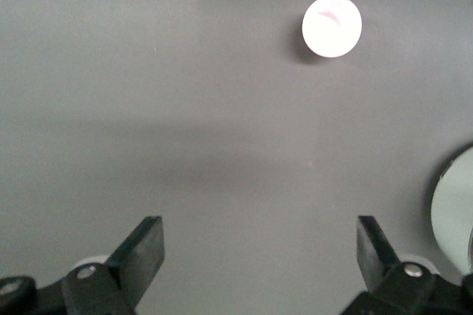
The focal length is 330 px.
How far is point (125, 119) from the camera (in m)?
0.54
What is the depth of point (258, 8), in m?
0.50
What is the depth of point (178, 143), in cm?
54.3
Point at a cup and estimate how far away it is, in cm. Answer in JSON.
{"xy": [332, 26], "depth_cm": 50.2}
